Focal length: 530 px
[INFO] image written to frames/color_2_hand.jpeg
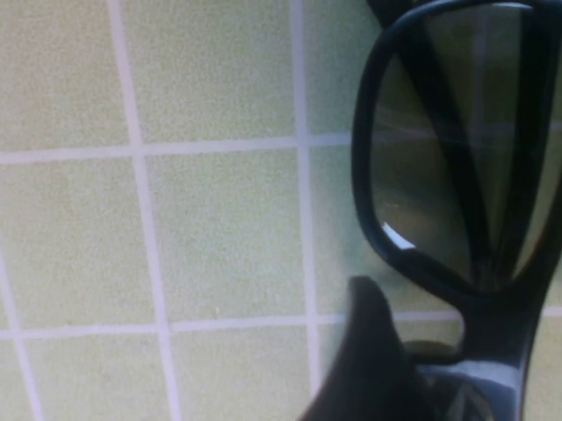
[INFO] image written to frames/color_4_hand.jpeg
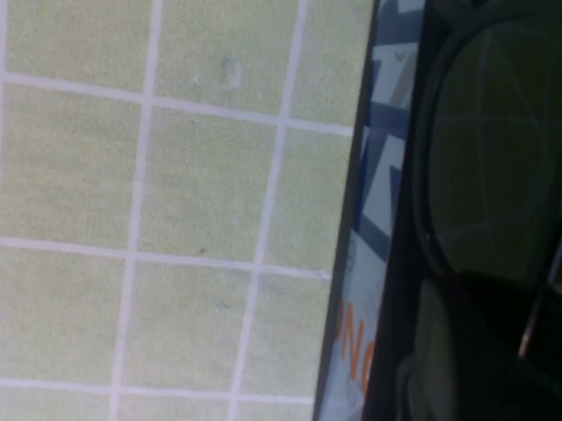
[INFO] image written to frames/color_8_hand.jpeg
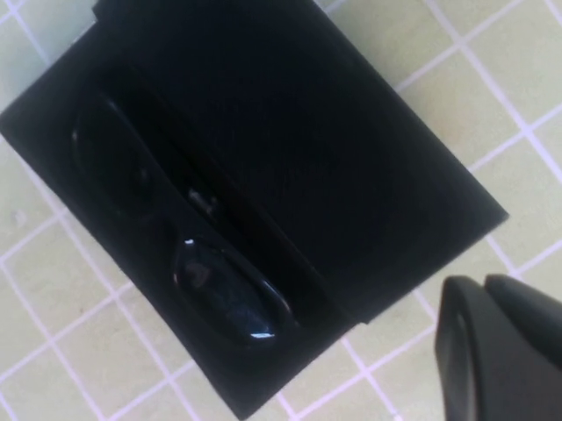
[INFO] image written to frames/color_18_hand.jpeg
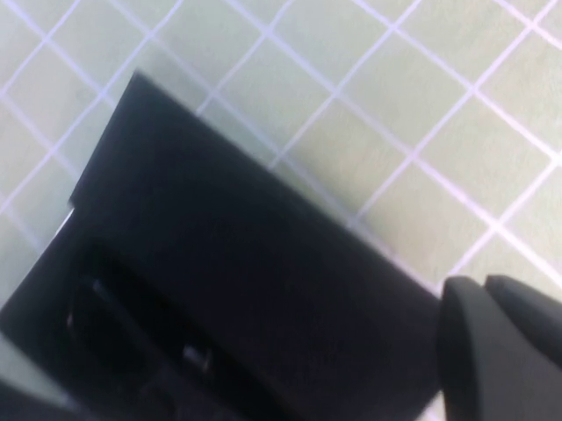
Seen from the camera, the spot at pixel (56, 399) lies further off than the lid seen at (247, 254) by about 5.7 cm.
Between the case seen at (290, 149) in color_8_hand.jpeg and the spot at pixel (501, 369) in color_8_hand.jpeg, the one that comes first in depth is the spot at pixel (501, 369) in color_8_hand.jpeg.
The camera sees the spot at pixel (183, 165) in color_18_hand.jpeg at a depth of 21.7 cm.
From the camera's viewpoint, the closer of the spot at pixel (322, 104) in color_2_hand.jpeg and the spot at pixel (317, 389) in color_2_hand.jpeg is the spot at pixel (317, 389) in color_2_hand.jpeg.
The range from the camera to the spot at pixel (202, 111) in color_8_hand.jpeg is 20.4 cm.
